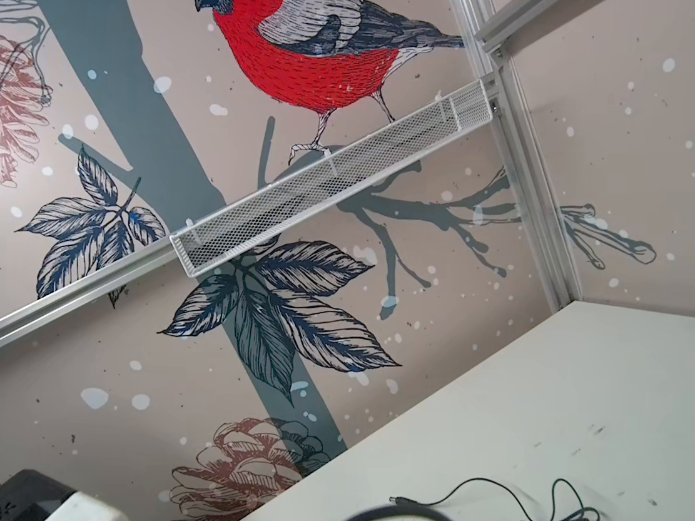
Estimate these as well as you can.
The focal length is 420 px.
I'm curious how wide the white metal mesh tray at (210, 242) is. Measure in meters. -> ~0.059 meters
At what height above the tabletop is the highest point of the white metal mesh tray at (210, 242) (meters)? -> ~0.349 meters
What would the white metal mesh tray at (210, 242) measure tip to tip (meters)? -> ~0.461 meters
